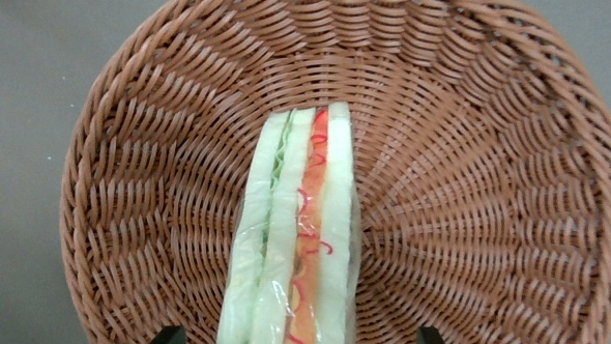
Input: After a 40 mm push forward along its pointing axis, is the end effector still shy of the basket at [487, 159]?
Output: Yes
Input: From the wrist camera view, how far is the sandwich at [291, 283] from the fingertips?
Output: 25 mm
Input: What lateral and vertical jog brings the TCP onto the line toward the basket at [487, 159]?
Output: Right 101 mm; up 67 mm
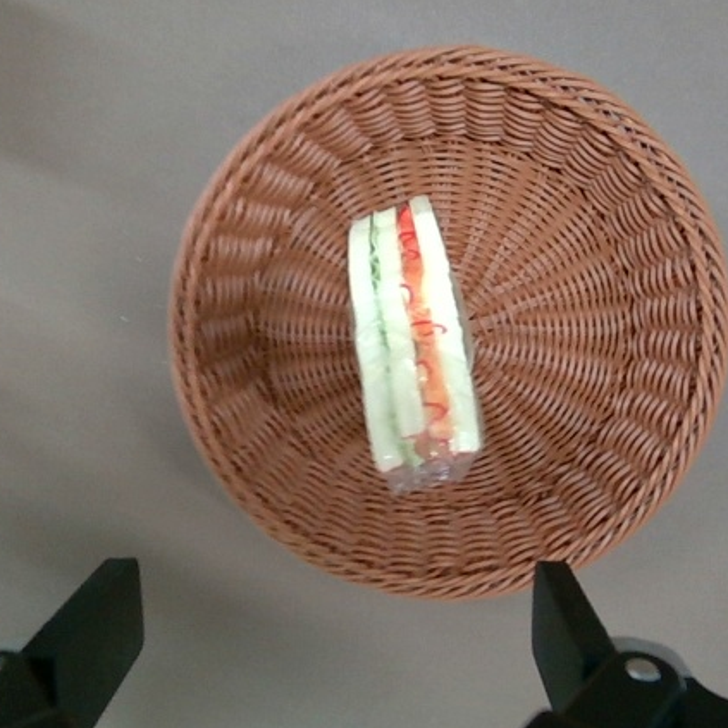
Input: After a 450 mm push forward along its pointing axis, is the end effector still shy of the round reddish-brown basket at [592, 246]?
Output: No
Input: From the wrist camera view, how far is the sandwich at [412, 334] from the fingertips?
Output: 157 mm
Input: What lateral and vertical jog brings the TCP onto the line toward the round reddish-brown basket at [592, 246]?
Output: Right 126 mm; up 78 mm
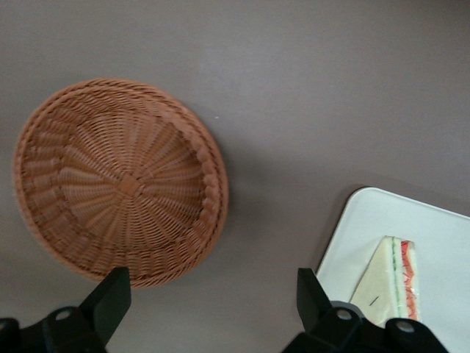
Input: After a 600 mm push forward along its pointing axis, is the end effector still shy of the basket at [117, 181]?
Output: No
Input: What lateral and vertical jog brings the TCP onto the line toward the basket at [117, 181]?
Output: Left 163 mm; up 8 mm
